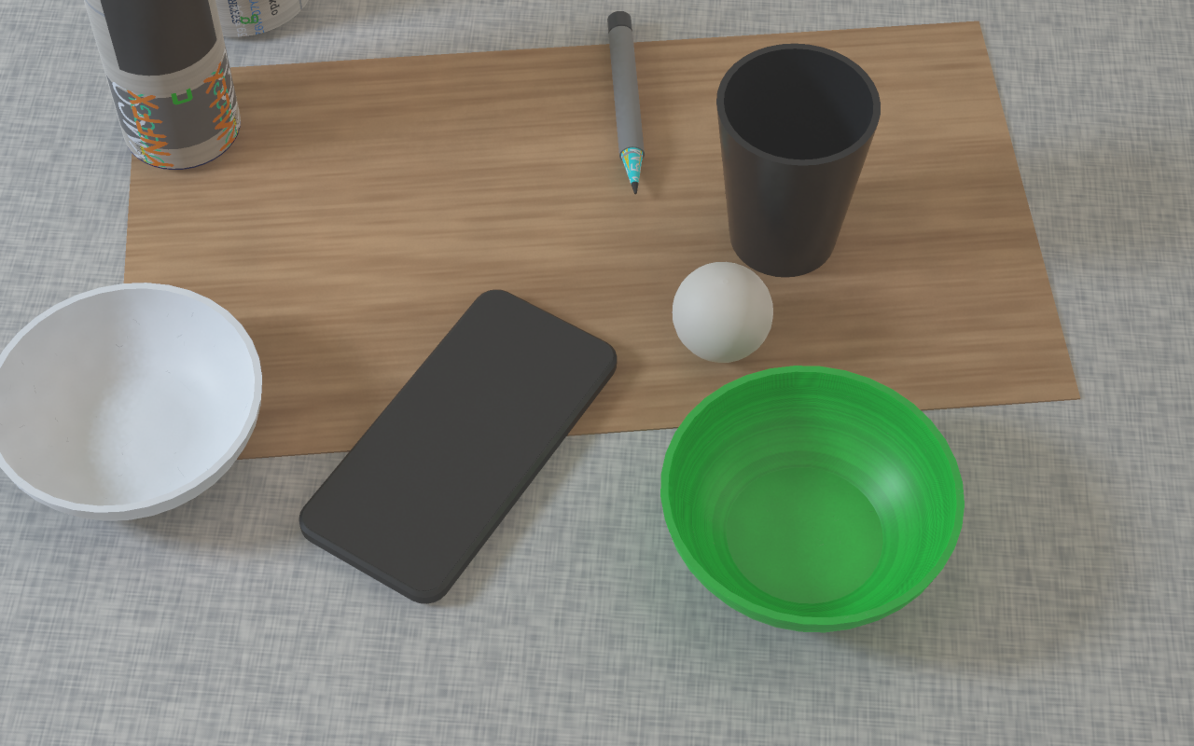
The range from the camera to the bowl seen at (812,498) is 80.0 centimeters.
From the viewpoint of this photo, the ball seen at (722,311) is 81.0 centimeters away.
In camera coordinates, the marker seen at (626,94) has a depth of 91.3 centimeters.
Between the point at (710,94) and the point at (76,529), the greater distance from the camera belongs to the point at (710,94).
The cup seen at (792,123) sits 85.8 centimeters from the camera.
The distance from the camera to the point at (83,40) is 95.0 centimeters.
